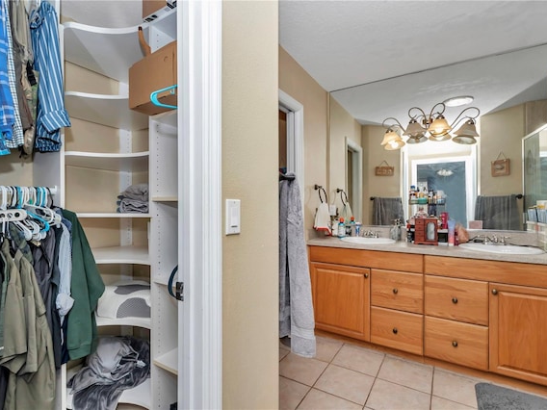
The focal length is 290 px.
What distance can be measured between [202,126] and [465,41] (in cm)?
229

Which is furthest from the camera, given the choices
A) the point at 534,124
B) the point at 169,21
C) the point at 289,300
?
the point at 534,124

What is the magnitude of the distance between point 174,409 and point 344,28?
2.46 m

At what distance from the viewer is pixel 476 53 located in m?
2.26

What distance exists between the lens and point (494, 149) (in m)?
2.37

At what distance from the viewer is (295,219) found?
69.9 inches

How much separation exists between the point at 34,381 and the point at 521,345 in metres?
2.68

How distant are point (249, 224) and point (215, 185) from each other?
9.5 inches

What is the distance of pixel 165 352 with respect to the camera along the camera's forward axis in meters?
1.42

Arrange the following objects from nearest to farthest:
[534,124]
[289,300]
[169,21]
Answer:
1. [169,21]
2. [289,300]
3. [534,124]

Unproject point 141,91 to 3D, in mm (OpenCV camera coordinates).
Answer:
(-578, -494, 1245)

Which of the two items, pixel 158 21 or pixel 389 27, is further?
pixel 389 27

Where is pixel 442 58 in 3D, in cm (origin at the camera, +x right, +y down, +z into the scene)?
(138, -120, 234)

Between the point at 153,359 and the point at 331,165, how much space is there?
2.29 metres

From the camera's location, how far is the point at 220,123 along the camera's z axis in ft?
2.94

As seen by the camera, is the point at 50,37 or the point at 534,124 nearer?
the point at 50,37

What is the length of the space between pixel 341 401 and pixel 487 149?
7.40ft

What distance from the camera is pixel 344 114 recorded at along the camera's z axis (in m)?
2.95

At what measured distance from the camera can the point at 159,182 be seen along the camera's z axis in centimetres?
143

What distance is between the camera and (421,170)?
2.64 m

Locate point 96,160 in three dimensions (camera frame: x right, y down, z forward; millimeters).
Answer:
(-1076, -272, 1735)

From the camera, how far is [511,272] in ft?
6.02
